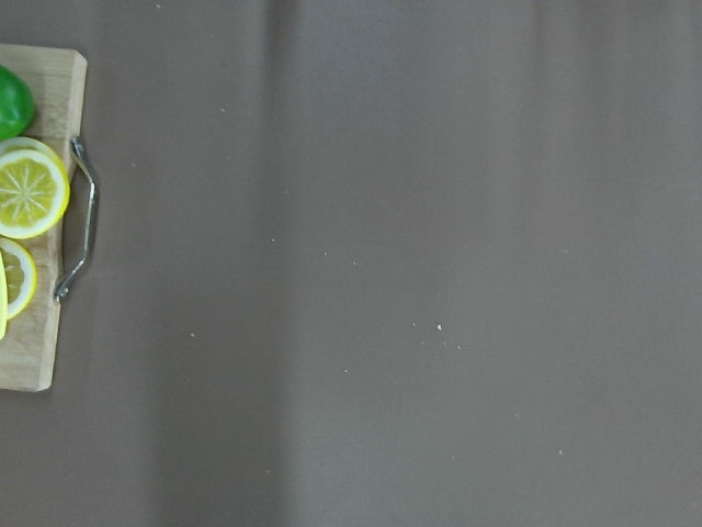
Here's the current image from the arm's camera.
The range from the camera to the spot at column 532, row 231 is 371 millimeters.
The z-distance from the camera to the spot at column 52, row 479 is 353 millimeters.
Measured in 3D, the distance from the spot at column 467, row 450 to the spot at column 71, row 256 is 314 millimeters.
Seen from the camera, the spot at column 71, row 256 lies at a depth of 362 millimeters.
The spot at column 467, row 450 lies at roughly 361 millimeters from the camera.
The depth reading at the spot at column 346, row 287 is 366 millimeters.
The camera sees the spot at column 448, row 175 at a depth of 373 millimeters.
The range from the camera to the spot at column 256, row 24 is 377 millimeters.
